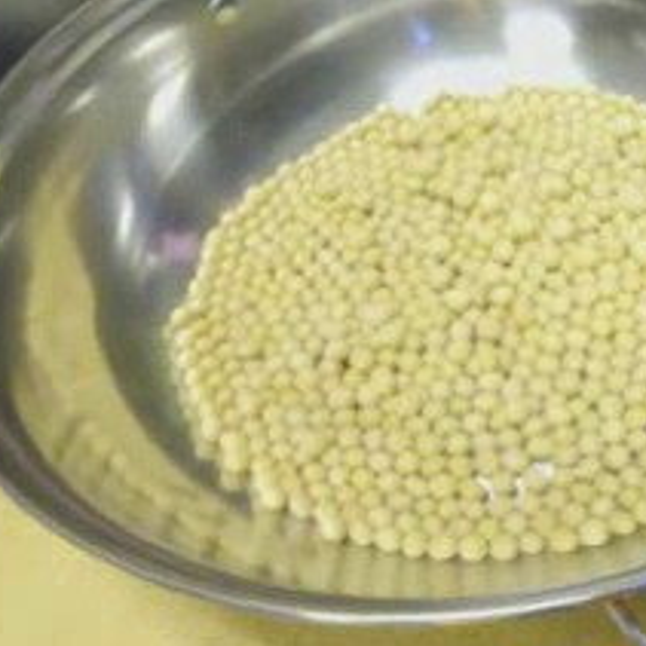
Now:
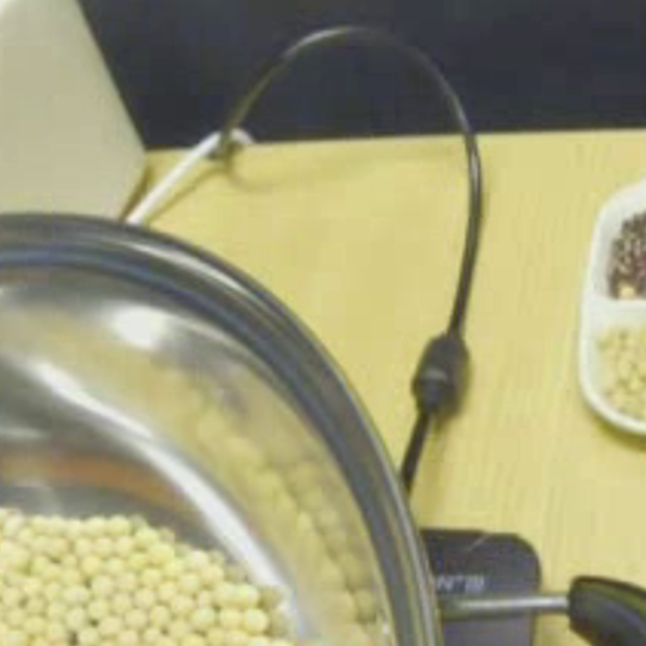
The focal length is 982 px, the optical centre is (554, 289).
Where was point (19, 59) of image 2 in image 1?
out of view
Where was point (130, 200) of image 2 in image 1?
out of view
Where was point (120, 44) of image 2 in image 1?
out of view
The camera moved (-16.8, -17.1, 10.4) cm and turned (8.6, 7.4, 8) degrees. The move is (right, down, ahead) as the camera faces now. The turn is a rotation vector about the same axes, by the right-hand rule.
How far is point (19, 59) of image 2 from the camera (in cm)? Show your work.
Same point in image 1: out of view, so can't triangulate
Estimated depth: about 38.9 cm
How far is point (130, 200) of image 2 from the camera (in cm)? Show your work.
Same point in image 1: out of view, so can't triangulate
Estimated depth: about 51.7 cm
